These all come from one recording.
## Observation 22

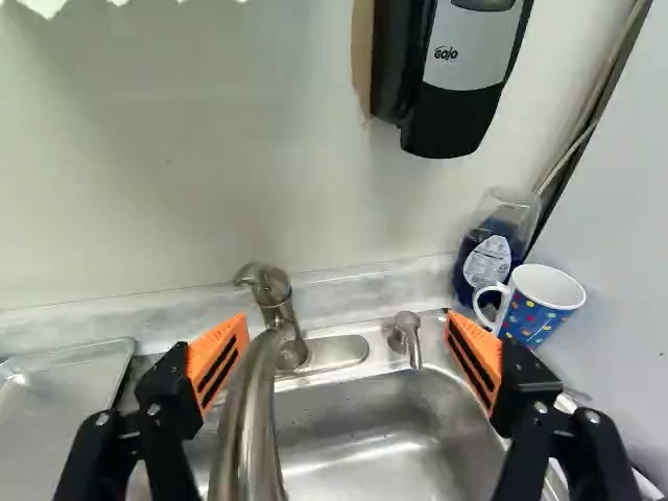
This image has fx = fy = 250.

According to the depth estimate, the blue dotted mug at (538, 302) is 0.32 metres from the camera.
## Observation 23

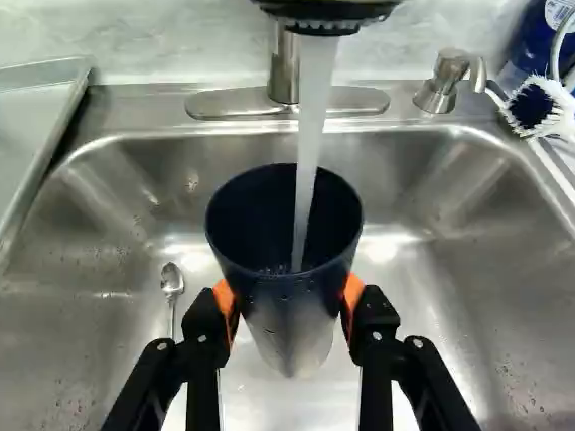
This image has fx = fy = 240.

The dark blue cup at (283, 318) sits 0.12 metres from the camera.
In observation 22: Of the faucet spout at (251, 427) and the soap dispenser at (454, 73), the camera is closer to the faucet spout.
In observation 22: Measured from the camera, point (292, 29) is 0.24 metres away.
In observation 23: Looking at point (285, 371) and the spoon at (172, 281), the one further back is the spoon at (172, 281).
